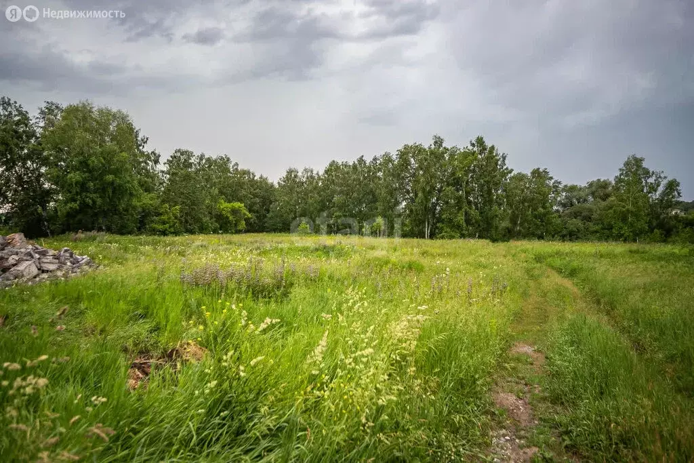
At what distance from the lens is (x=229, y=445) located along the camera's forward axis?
8.66ft

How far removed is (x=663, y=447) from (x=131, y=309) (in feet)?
23.6

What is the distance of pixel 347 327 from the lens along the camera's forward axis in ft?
16.8

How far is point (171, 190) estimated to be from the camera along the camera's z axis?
2024 inches

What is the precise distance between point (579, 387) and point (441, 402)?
95.4 inches

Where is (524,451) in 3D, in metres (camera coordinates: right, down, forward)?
(2.16, 2.67, 3.62)

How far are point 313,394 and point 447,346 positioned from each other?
115 inches

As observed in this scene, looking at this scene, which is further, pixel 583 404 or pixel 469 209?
pixel 469 209

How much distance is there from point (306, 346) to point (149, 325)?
2331 mm

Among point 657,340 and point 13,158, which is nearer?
point 657,340

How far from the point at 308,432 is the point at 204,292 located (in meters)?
4.19

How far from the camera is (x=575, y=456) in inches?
139

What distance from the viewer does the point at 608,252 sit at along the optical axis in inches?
835

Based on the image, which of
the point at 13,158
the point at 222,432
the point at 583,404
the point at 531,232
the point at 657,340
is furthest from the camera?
the point at 531,232

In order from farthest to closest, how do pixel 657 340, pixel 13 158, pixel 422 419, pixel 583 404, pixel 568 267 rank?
pixel 13 158, pixel 568 267, pixel 657 340, pixel 583 404, pixel 422 419

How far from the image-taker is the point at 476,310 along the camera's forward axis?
722cm

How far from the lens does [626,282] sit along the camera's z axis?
10875mm

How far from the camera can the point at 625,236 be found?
155 ft

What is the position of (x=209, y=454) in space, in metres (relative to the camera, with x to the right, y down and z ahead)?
(-1.14, 1.86, 2.49)

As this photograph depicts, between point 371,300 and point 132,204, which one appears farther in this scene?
point 132,204

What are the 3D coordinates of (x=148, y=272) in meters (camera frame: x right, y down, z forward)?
(-4.91, 1.02, 7.39)

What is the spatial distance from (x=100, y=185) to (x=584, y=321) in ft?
135

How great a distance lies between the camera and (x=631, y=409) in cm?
378
